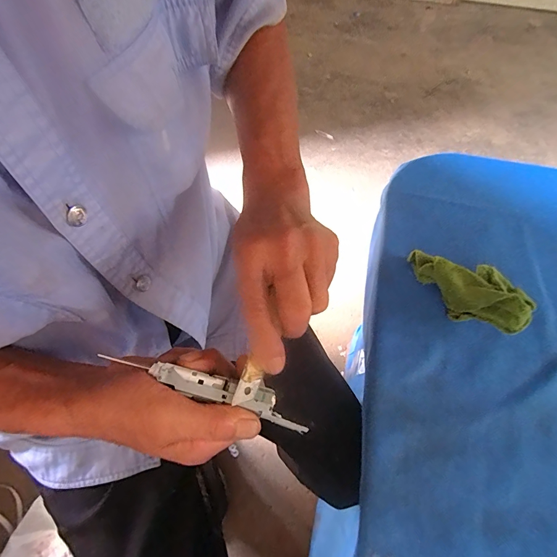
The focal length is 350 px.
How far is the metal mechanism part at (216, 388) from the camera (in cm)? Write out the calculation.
Edges: (98, 354), (308, 429)
Physical size: about 15.4 cm
Size in the image = sqrt((308 - 98)^2 + (429 - 354)^2) = 223 px
Depth = focal length * physical size / size in the image = 350 * 15.4 / 223 = 24.2 cm
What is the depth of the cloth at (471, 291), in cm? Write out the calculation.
Edges: (416, 278), (536, 308)
Physical size: about 12.3 cm
Size in the image = sqrt((536 - 416)^2 + (308 - 278)^2) = 124 px
Depth = focal length * physical size / size in the image = 350 * 12.3 / 124 = 34.7 cm
